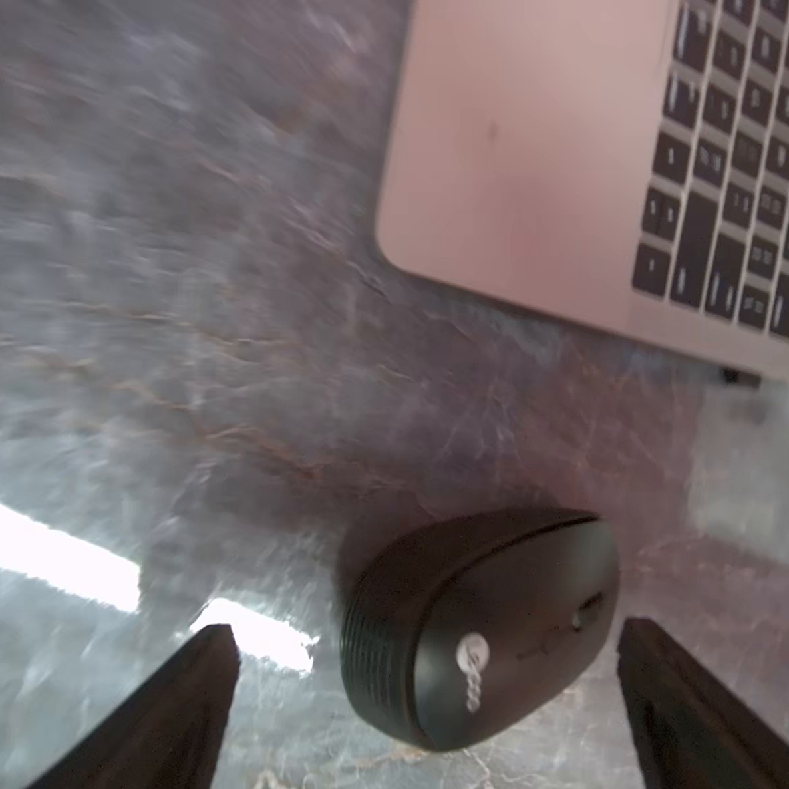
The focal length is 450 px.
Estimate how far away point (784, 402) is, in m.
0.206
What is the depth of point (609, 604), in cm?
15.1
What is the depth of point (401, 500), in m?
0.145
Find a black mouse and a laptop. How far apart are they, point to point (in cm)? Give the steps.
Black mouse: at (477, 624), depth ≈ 11.8 cm
Laptop: at (771, 188), depth ≈ 18.1 cm
Offset in the image plane ≈ 18.4 cm
Depth offset = 18.1 − 11.8 = 6.3 cm
Straight-line distance = √(offset in the image plane² + depth offset²) = √(18.4² + 6.3²) = 19.4 cm
